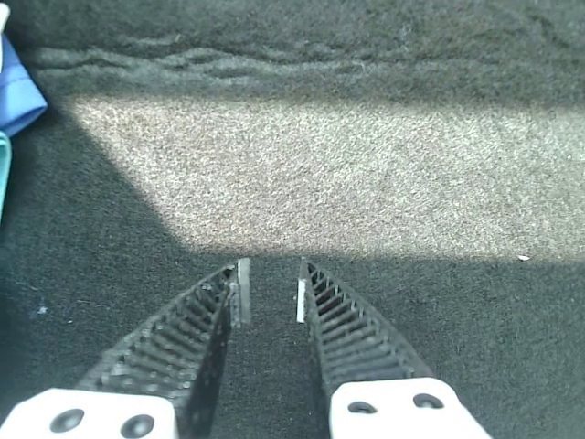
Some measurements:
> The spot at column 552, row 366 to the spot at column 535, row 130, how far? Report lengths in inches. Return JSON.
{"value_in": 4.8}
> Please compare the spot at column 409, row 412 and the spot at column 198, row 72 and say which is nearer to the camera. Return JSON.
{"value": "spot at column 409, row 412"}
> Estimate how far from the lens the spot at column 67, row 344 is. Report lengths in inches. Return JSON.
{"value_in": 8.4}
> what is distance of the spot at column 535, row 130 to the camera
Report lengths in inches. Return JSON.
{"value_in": 7.2}
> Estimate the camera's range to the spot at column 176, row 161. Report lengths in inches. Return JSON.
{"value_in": 7.4}
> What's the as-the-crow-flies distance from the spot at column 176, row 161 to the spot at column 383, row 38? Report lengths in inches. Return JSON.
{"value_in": 4.1}
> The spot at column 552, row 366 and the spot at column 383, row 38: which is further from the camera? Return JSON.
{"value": "spot at column 552, row 366"}
